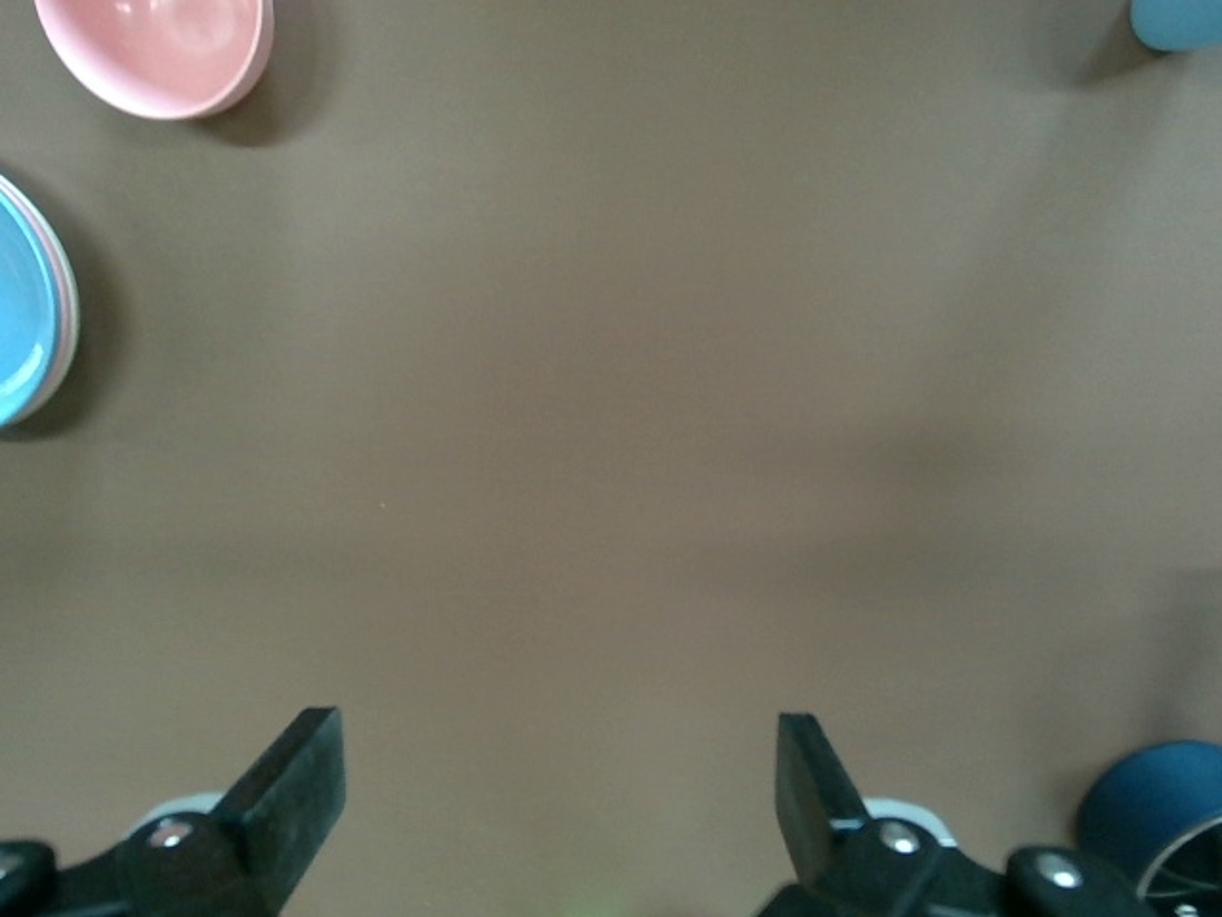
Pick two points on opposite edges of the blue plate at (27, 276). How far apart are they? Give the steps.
Actual size ≈ 12.5 cm
Edges: (30, 224), (30, 407)
Apparent size = 407 - 224 = 183 px
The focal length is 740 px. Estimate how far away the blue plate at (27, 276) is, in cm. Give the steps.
Distance from the camera = focal length · actual size / apparent size = 740 · 12.5 / 183 = 50.5 cm
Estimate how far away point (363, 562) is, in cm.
57.2
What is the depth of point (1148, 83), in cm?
47.7
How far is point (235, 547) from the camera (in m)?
0.572
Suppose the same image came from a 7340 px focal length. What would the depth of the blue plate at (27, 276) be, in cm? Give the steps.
Distance from the camera = focal length · actual size / apparent size = 7340 · 12.5 / 183 = 501.4 cm
